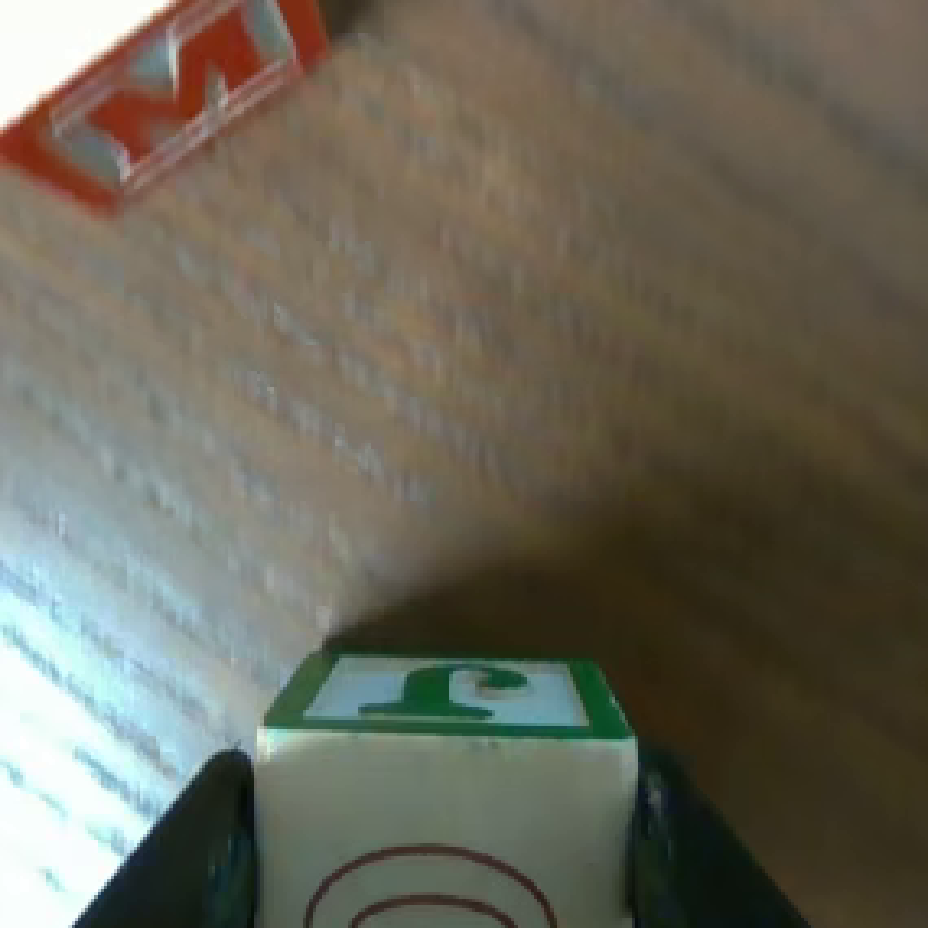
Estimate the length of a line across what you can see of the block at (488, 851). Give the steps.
True span ≈ 2.8 cm
Edges: (258, 851), (626, 851)
Apparent span = 626 − 258 = 368 px
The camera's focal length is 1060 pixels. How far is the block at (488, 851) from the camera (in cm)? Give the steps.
Depth = focal length × true span ÷ apparent span = 1060 × 2.8 ÷ 368 = 8.1 cm
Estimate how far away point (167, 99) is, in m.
0.097
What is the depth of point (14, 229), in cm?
11.5
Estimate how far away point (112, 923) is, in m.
0.064
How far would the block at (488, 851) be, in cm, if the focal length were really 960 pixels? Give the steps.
Depth = focal length × true span ÷ apparent span = 960 × 2.8 ÷ 368 = 7.3 cm
